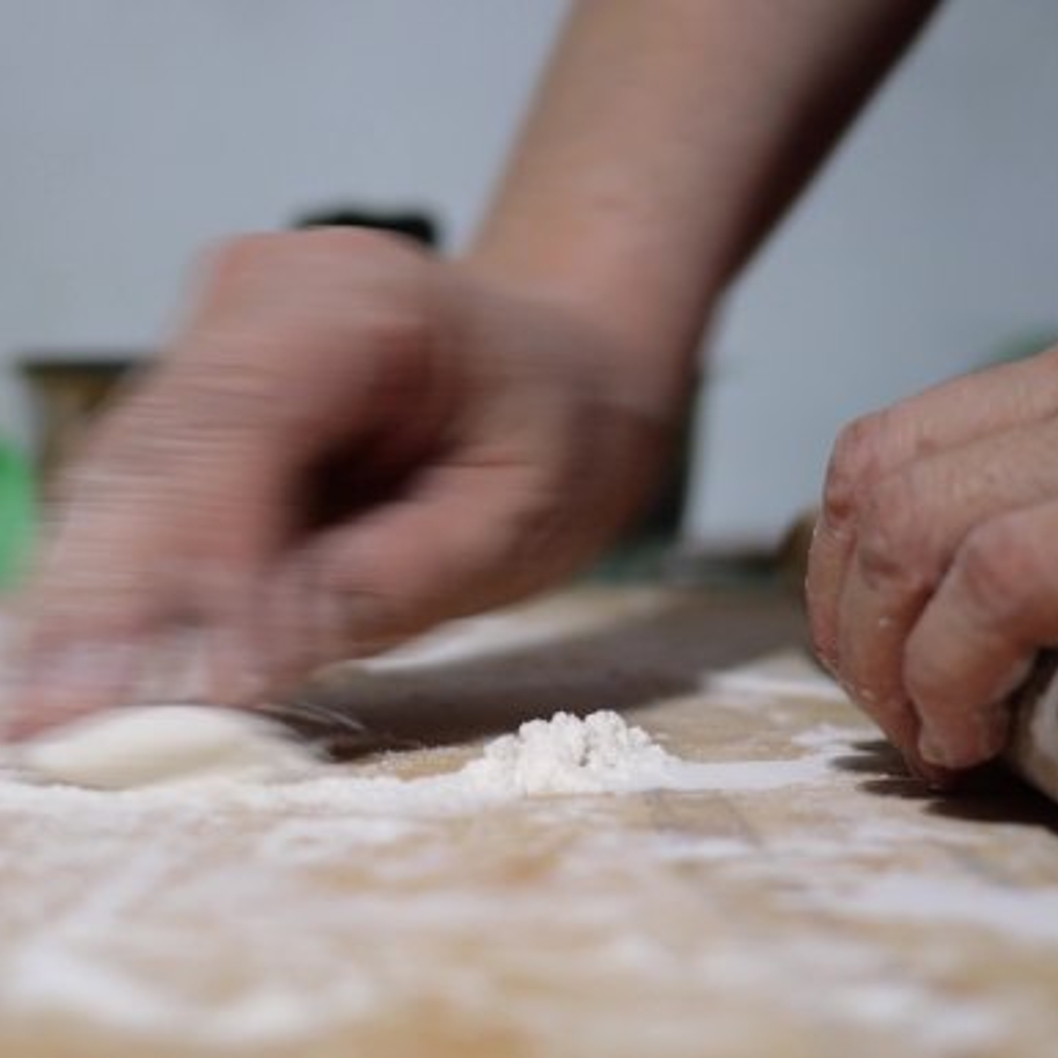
In this image, the depth of the pile of flour is roughly 584 mm.
Physically, the white dough at (169,748) is about 74 mm in length.
